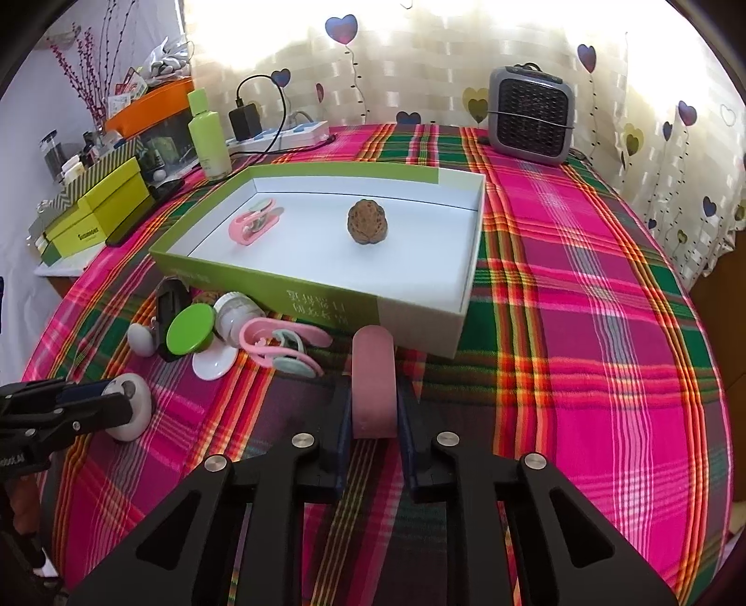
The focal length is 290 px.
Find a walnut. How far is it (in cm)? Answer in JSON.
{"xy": [368, 221], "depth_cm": 18.7}
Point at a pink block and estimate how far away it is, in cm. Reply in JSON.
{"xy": [373, 381], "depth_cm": 11.3}
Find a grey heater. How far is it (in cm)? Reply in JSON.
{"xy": [530, 115], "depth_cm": 25.7}
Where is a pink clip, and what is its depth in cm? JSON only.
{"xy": [255, 226], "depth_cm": 21.9}
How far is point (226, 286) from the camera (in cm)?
16.9
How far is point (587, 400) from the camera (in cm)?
11.1
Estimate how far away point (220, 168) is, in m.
0.353
